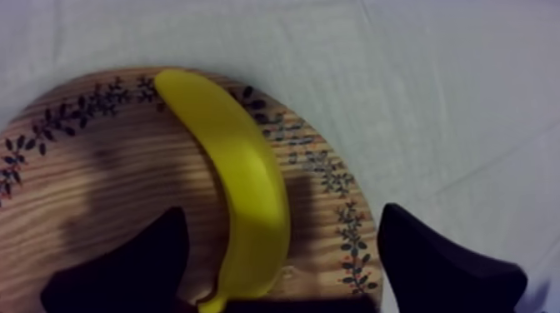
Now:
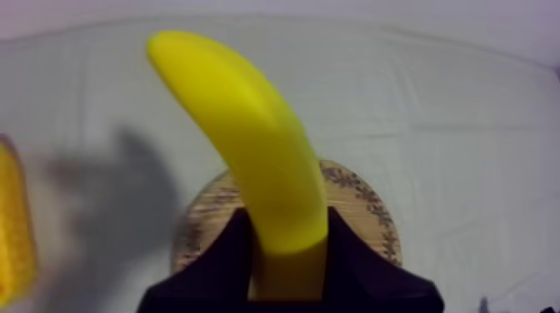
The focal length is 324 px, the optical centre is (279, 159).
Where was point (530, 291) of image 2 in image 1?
out of view
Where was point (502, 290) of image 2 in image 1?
[538, 251]
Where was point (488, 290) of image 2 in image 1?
[521, 258]
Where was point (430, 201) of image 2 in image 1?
[420, 117]
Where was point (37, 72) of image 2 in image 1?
out of view
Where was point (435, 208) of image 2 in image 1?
[431, 131]
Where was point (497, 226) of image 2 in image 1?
[531, 151]
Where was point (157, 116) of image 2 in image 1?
out of view
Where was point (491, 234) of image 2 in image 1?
[523, 165]
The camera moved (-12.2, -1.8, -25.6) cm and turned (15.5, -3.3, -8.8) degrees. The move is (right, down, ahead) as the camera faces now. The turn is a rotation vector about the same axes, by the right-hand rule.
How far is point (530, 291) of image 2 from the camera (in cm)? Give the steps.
Match in image 1: out of view, so can't triangulate
Depth by eye ~ 50.6 cm
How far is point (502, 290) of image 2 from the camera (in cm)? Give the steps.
Match in image 1: (538, 251)
Lens distortion: too large to triangulate
Depth by eye ~ 49.1 cm
